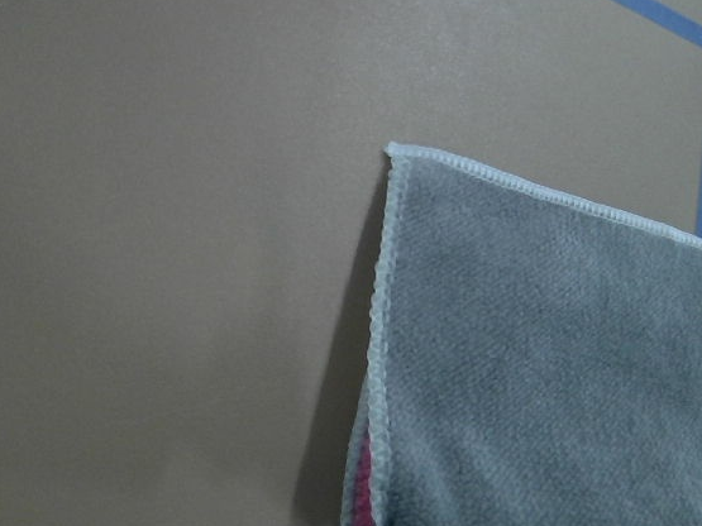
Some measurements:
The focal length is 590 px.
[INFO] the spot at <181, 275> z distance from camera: 166 mm
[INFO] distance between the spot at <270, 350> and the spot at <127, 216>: 56 mm
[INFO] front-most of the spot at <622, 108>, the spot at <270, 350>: the spot at <270, 350>
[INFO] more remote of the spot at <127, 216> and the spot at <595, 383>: the spot at <595, 383>
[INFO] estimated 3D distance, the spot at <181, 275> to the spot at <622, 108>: 180 mm
